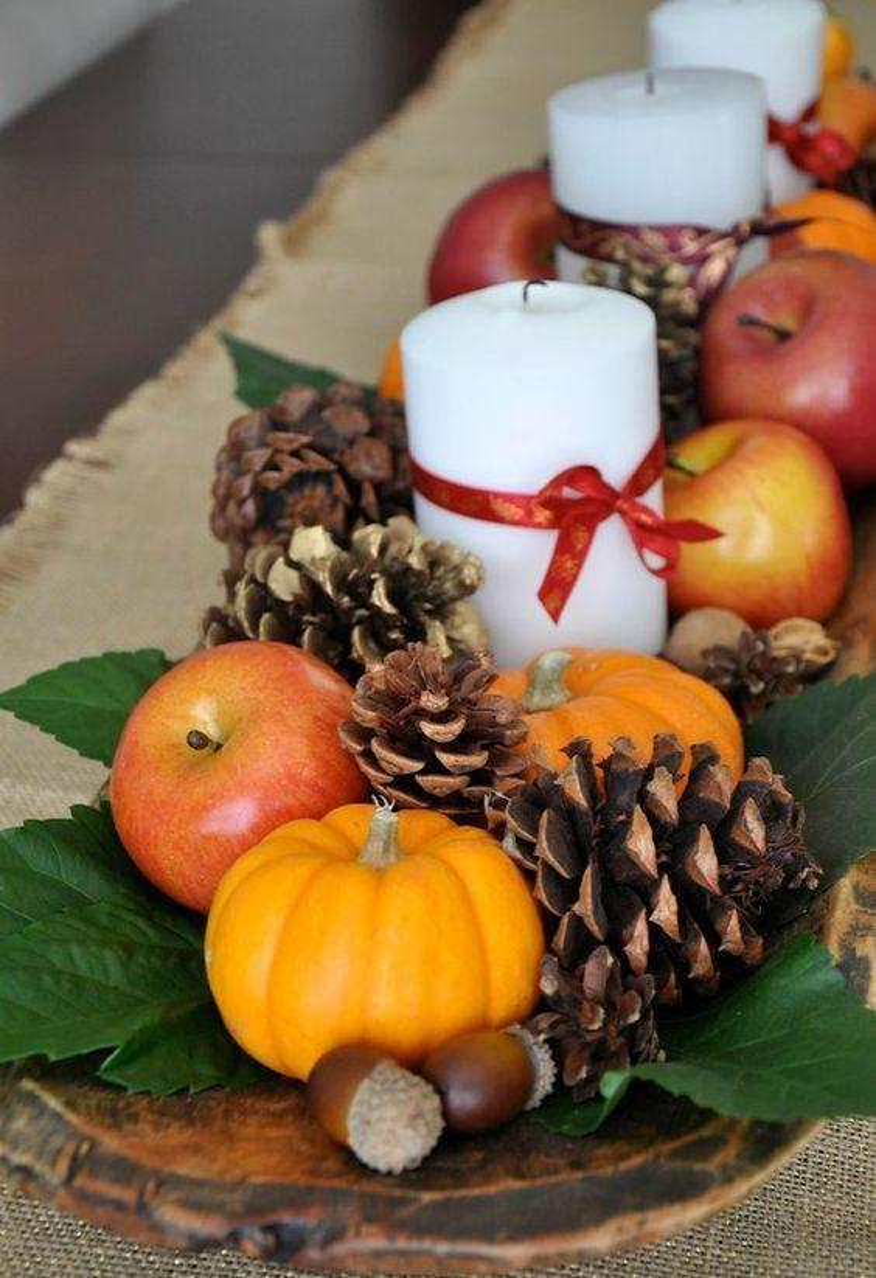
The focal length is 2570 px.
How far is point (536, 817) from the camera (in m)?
0.63
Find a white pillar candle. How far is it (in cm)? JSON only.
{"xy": [528, 432], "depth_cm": 74.3}
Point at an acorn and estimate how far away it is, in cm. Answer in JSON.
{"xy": [375, 1107], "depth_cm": 57.7}
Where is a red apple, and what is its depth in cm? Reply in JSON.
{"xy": [229, 761], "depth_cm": 66.5}
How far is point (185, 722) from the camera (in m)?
0.68
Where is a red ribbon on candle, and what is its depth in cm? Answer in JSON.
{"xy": [575, 517], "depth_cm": 75.3}
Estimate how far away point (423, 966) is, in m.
0.60
